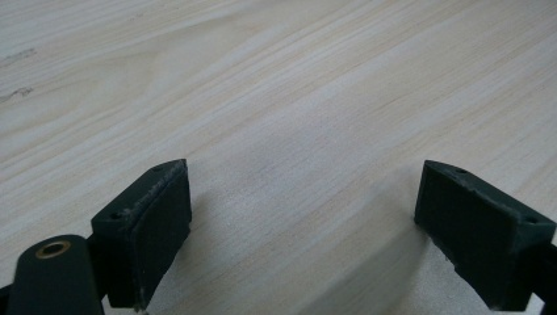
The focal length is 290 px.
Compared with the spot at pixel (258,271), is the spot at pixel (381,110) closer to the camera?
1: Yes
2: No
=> 2
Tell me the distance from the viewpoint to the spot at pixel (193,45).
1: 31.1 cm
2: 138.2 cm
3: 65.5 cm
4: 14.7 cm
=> 4
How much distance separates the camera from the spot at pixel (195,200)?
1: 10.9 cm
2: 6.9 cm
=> 1
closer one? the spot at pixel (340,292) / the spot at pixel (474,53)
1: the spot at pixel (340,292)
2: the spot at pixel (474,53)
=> 1
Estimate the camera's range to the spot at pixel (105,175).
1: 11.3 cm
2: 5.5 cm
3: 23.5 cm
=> 1
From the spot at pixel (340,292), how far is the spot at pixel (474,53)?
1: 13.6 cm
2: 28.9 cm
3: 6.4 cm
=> 1
